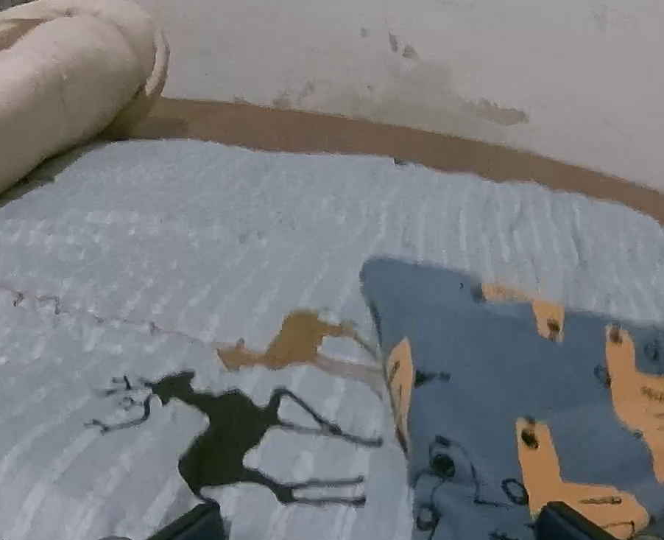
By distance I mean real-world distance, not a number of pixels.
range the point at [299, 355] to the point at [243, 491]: 0.093 m
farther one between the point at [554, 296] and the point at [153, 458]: the point at [554, 296]
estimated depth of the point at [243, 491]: 0.165 m
